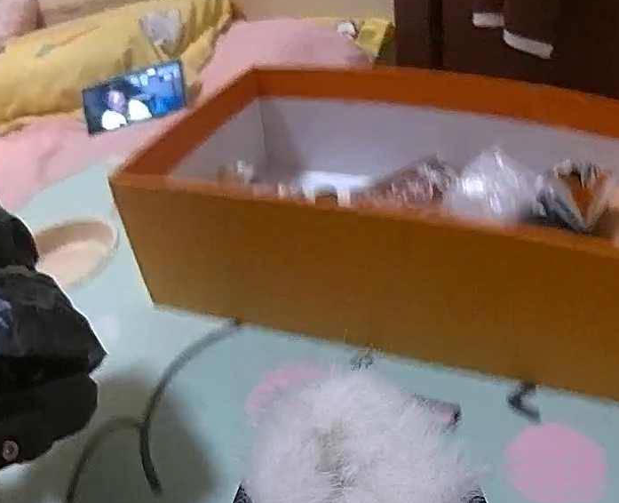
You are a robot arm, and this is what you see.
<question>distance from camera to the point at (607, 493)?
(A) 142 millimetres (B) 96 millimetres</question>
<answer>A</answer>
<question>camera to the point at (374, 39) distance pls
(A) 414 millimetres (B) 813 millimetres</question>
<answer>B</answer>
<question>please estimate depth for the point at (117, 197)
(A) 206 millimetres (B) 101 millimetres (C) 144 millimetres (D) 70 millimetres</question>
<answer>A</answer>
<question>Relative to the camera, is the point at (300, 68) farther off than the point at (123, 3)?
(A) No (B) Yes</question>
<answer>A</answer>
